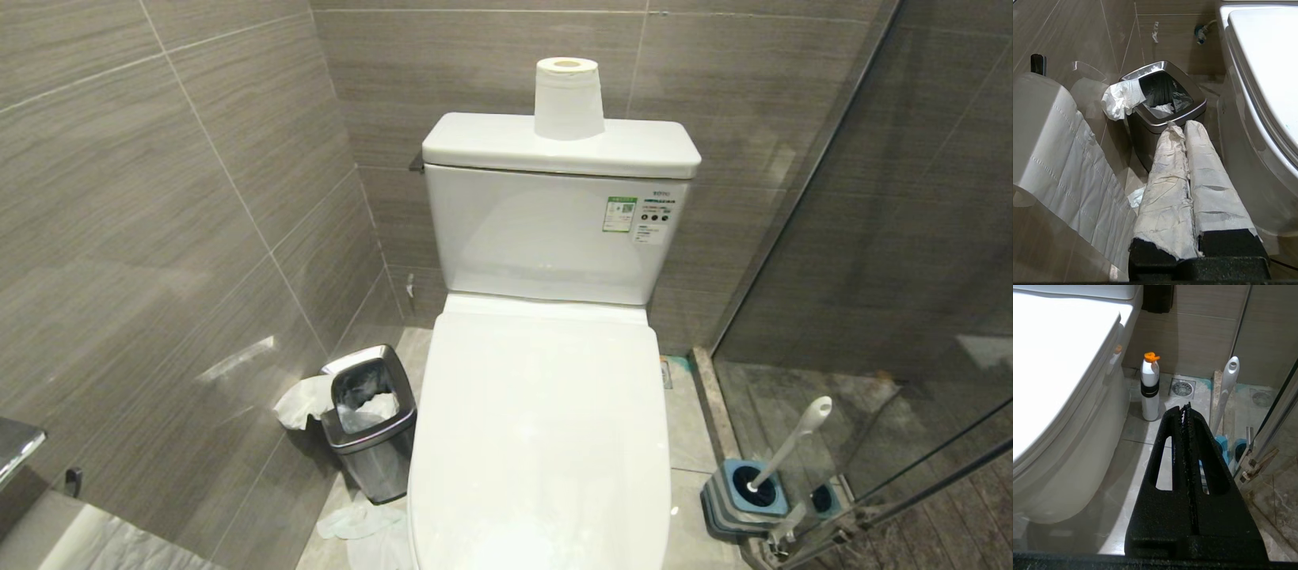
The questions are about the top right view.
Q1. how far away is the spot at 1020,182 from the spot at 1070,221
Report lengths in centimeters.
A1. Close to 8.6 centimeters.

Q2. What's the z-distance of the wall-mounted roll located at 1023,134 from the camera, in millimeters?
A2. The camera is 201 millimeters from the wall-mounted roll located at 1023,134.

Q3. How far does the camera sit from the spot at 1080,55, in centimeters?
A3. I'd say 48.3 centimeters.

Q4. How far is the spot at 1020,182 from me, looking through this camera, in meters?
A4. That's 0.183 meters.

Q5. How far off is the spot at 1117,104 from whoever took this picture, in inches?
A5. Close to 25.4 inches.

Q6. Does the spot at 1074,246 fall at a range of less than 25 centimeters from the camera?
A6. no

